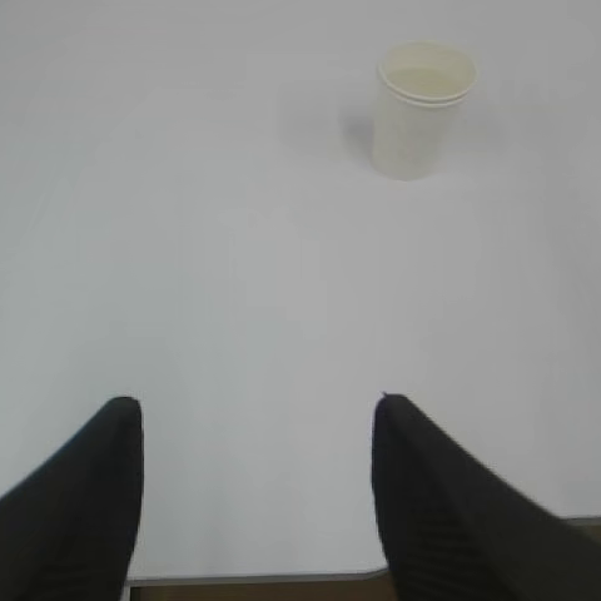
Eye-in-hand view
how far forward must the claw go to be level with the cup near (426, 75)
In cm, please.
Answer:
Approx. 40.4 cm.
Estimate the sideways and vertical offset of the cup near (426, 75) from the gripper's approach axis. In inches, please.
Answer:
Right by 5.3 in, up by 1.9 in.
